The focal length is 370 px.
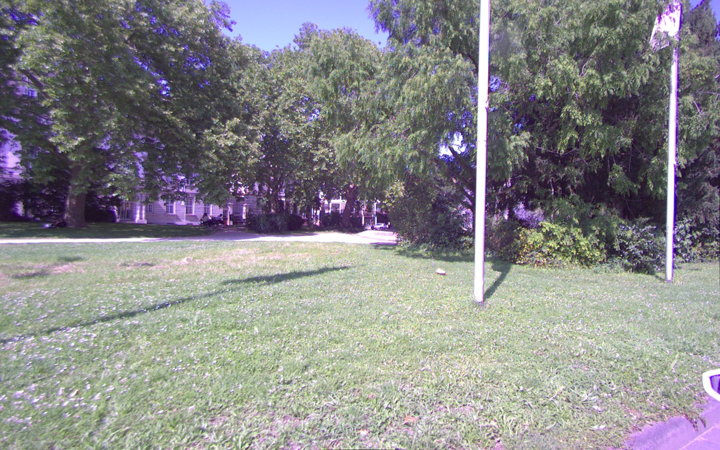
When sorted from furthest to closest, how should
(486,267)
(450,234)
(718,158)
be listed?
(718,158)
(450,234)
(486,267)

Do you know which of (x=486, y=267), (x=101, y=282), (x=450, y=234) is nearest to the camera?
(x=101, y=282)

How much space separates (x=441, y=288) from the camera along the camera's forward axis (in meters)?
6.74

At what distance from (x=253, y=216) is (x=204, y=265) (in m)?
21.8

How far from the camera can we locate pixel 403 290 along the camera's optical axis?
6.48 m

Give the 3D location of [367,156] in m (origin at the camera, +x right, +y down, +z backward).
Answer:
(0.15, -2.11, -11.34)

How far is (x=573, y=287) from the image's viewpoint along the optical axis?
310 inches

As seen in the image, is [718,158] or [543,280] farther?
[718,158]

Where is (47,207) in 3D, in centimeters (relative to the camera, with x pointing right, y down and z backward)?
(-2562, -161, -3005)

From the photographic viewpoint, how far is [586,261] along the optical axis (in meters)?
11.4

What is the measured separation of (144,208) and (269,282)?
2378 inches

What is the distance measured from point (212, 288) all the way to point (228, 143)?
18.5 metres

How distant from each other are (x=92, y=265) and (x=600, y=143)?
13.0 metres

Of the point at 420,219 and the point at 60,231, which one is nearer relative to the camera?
the point at 420,219

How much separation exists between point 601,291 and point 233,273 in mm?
7429

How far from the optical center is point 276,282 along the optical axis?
6.62 m

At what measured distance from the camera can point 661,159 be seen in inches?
421

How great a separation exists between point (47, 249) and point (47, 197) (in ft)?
83.8

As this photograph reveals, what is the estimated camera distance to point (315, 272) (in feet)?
26.5

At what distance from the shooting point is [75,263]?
7489mm

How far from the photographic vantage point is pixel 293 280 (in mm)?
6901

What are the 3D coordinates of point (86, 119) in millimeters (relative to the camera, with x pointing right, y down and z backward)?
(-14029, -5264, -18729)

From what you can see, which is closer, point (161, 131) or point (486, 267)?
point (486, 267)
